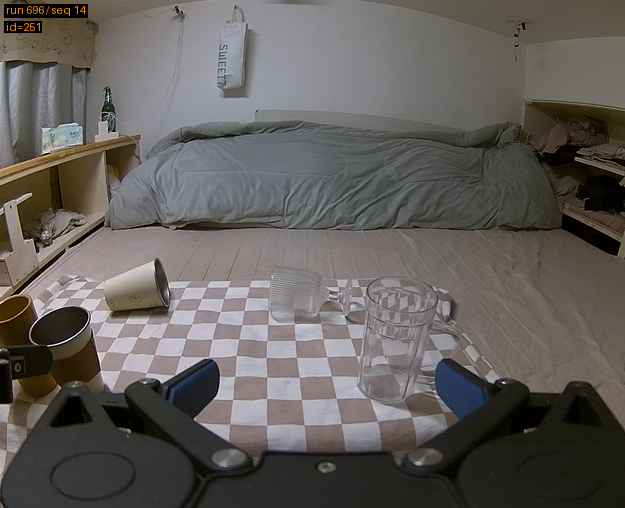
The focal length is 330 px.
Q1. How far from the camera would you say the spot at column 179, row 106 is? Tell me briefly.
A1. Roughly 1.352 m from the viewpoint.

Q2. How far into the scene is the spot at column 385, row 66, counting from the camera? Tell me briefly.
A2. About 1.356 m from the camera.

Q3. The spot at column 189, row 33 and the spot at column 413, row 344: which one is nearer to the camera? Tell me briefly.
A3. The spot at column 413, row 344, I think.

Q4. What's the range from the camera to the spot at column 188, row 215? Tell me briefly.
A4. Looks like 1.091 m.

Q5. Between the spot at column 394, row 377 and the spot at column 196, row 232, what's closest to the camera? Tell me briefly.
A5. The spot at column 394, row 377 is closest.

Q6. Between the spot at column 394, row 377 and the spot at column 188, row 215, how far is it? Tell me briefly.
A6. Somewhere around 0.951 m.

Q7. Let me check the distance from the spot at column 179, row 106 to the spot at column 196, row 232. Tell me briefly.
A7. Around 0.684 m.

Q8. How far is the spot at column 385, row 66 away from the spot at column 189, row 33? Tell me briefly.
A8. Best guess: 0.917 m.

